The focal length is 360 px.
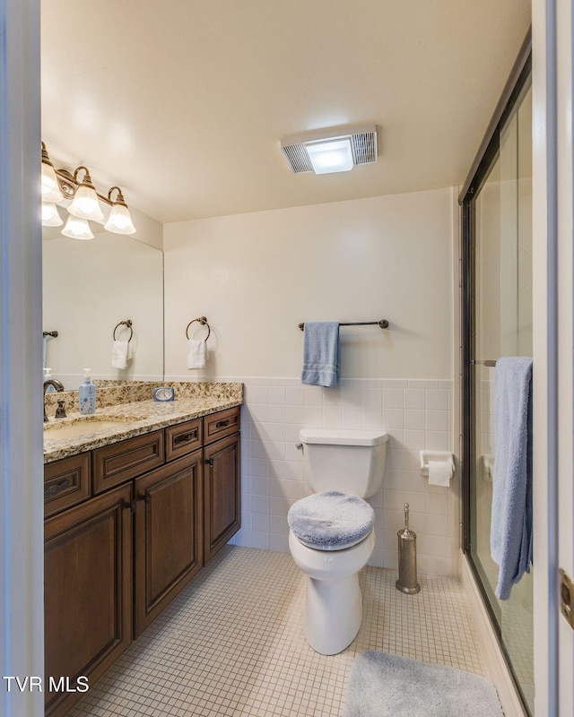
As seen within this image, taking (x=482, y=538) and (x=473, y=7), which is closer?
(x=473, y=7)

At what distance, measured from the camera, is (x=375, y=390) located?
6.73 feet

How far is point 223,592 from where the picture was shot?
180 cm

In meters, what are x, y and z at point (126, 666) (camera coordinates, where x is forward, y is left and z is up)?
(1.38, 0.61, -1.17)

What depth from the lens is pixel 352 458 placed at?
1.89m

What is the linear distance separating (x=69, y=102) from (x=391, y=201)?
1.55m

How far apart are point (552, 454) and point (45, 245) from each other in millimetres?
2024

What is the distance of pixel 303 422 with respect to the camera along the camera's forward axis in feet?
7.06

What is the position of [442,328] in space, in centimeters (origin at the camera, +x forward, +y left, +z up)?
(196, -84, 16)

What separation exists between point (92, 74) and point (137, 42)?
218mm

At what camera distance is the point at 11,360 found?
0.47 meters

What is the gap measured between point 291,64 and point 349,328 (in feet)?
4.15

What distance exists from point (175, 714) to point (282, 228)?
2240 millimetres

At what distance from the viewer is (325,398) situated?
2.12 m

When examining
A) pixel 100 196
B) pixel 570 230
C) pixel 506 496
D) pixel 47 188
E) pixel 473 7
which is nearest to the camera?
pixel 570 230

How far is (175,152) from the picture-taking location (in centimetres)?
161

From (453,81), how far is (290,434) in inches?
69.7

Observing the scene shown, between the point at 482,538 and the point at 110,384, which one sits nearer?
the point at 482,538

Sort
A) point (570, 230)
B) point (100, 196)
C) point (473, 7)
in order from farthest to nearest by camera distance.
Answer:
1. point (100, 196)
2. point (473, 7)
3. point (570, 230)

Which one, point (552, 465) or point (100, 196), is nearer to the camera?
point (552, 465)

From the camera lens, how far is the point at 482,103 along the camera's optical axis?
130 centimetres

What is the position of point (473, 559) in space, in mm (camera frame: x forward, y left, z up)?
(1756, -904, -978)

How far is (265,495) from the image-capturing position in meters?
2.22
